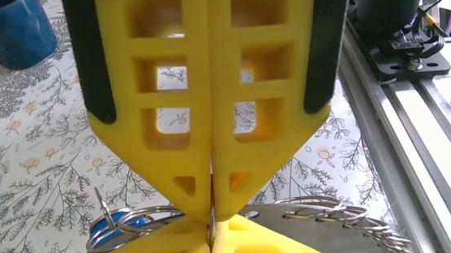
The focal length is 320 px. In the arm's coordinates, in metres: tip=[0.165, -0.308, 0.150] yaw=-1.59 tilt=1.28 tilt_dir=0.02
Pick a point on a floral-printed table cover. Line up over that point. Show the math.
Floral-printed table cover: pixel (25, 159)
Going straight down, the gripper lands at: (211, 228)
Gap right in the picture ≈ -0.199 m
Gap up in the picture ≈ 0.149 m
Picture right, in the arm's axes = (cos(yaw), sin(yaw)) = (cos(-1.59), sin(-1.59)) = (-0.019, -1.000)
Picture up, in the arm's axes = (-sin(yaw), cos(yaw)) = (1.000, -0.019)
Move = gap right × picture right + gap up × picture up = -0.199 × (-0.019, -1.000) + 0.149 × (1.000, -0.019) = (0.153, 0.196) m
Goal = tip + move = (0.165, -0.308) + (0.153, 0.196) = (0.318, -0.112) m
Length of the move = √(0.153² + 0.196²) = 0.249 m
Lined up to begin with (within 0.02 m)? 0.249 ≥ 0.02, so no
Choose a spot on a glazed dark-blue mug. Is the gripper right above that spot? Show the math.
Glazed dark-blue mug: pixel (5, 15)
Going straight down, the gripper lands at: (211, 228)
Gap right in the picture ≈ -0.246 m
Gap up in the picture ≈ 0.303 m
Picture right, in the arm's axes = (cos(yaw), sin(yaw)) = (cos(-1.59), sin(-1.59)) = (-0.019, -1.000)
Picture up, in the arm's axes = (-sin(yaw), cos(yaw)) = (1.000, -0.019)
Move = gap right × picture right + gap up × picture up = -0.246 × (-0.019, -1.000) + 0.303 × (1.000, -0.019) = (0.308, 0.240) m
Goal = tip + move = (0.165, -0.308) + (0.308, 0.240) = (0.473, -0.068) m
Length of the move = √(0.308² + 0.240²) = 0.390 m
Lined up (within 0.02 m)? 0.390 ≥ 0.02, so no
